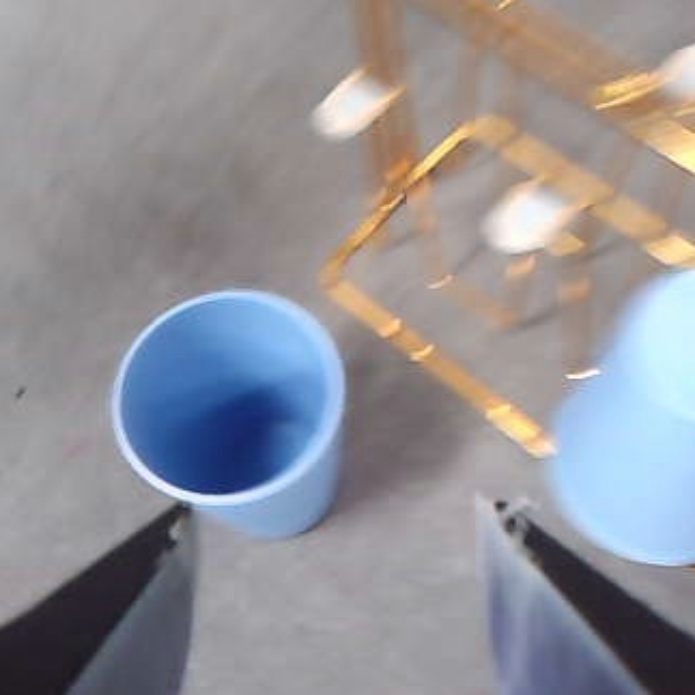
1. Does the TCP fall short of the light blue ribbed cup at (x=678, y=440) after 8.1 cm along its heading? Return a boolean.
true
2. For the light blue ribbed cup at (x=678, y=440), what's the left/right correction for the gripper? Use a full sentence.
The left-right offset of the light blue ribbed cup at (x=678, y=440) with respect to the end effector is 100 mm right.
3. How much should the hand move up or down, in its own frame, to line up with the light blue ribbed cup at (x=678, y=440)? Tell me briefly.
Move the gripper 66 mm down.
